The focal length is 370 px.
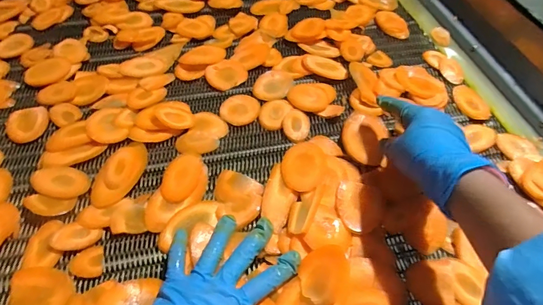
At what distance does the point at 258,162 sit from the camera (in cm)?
45.9

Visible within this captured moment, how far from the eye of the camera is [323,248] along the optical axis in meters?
0.365

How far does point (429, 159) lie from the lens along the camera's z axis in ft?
1.046

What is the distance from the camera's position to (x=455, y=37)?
59.9 cm

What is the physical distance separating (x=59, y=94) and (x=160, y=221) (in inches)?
10.49

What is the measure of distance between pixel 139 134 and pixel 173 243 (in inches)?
6.56

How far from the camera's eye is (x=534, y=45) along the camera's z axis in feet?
2.091

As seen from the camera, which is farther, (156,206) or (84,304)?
(156,206)

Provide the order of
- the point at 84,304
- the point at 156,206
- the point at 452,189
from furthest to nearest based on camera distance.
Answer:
the point at 156,206 → the point at 84,304 → the point at 452,189

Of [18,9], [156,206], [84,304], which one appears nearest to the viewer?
[84,304]

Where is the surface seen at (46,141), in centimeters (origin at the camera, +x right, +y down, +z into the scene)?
(-28.7, -1.3, 47.0)

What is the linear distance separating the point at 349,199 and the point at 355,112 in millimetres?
145

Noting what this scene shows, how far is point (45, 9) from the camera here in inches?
25.73

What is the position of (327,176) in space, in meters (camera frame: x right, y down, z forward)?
(0.066, 0.028, 0.432)

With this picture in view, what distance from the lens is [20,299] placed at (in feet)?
1.158

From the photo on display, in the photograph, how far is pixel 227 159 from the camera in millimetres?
460

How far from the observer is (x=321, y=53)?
0.590m

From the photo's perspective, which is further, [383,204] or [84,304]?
[383,204]

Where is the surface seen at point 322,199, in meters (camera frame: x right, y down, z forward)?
(0.057, 0.052, 0.406)

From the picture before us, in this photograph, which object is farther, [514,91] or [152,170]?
[514,91]

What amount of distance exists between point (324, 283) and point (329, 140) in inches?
7.39

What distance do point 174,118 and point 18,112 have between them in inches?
8.37

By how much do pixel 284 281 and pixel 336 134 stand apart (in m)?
0.210
